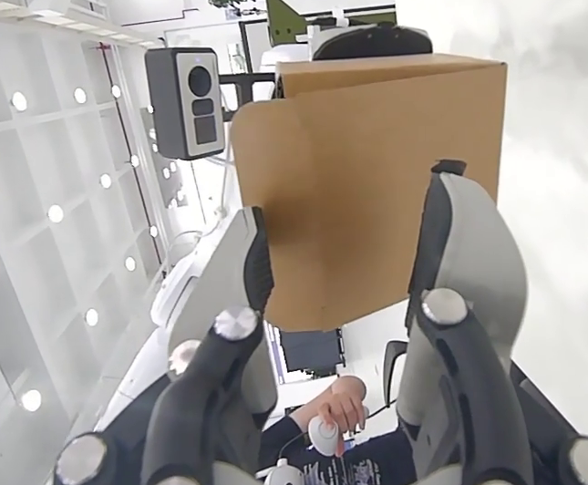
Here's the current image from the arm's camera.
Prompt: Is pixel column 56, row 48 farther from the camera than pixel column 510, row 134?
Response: yes

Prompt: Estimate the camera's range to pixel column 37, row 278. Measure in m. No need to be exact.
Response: 4.7 m

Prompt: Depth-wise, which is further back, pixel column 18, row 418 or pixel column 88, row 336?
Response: pixel column 88, row 336

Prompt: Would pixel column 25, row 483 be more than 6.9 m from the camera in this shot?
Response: no

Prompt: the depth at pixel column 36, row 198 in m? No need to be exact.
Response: 4.8 m

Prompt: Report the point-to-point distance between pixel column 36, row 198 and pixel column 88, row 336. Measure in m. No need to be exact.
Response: 1.6 m

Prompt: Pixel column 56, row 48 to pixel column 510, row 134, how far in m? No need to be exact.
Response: 6.1 m

